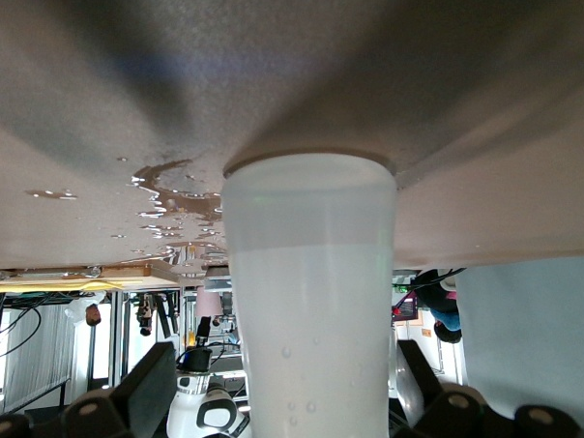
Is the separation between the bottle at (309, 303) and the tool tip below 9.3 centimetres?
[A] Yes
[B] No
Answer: [A] Yes
